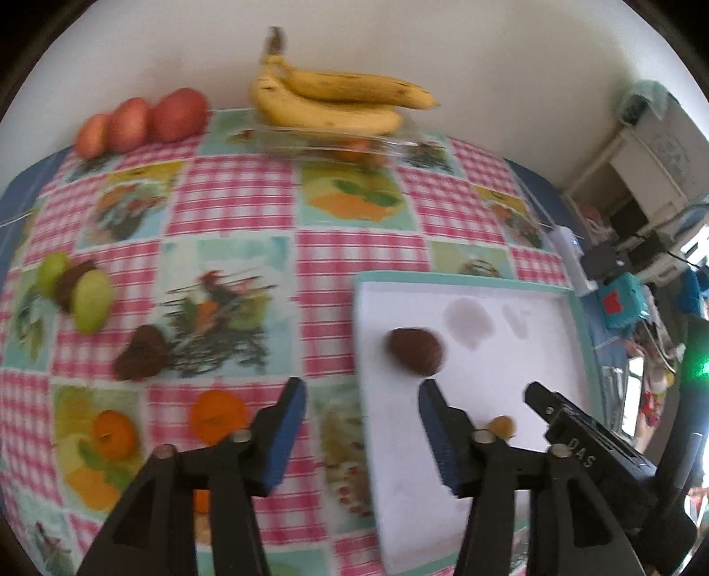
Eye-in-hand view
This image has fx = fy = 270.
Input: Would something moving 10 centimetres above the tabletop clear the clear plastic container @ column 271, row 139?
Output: Yes
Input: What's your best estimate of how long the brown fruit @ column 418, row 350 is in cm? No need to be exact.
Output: About 5 centimetres
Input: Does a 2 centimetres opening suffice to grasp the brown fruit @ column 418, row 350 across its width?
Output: No
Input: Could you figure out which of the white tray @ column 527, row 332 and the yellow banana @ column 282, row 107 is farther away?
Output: The white tray
